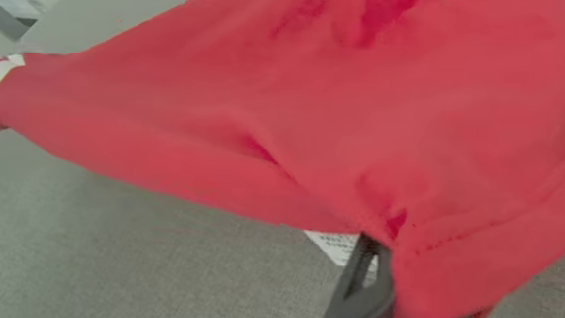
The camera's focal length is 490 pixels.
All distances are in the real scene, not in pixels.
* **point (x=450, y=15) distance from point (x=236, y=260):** 18 centimeters
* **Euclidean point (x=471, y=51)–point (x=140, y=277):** 23 centimeters
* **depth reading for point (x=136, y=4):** 52 centimeters
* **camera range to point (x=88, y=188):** 38 centimeters
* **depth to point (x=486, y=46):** 23 centimeters
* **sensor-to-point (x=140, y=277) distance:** 32 centimeters
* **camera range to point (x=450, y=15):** 26 centimeters
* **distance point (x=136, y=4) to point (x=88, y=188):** 22 centimeters
